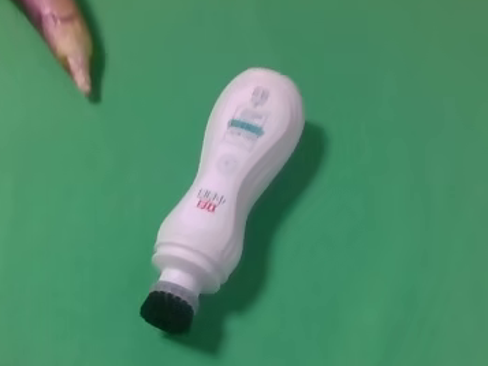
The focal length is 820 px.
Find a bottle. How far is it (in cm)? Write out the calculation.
Location: (257, 116)
Opposite edges: (156, 327), (281, 74)
Size in the image = √((281 - 156)² + (327 - 74)²) = 282 px
True size ≈ 15.0 cm
Distance from the camera = focal length × true size / size in the image = 820 × 15.0 / 282 = 43.6 cm
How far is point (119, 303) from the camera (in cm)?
43.1
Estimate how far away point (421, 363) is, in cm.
41.3
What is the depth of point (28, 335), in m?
0.427
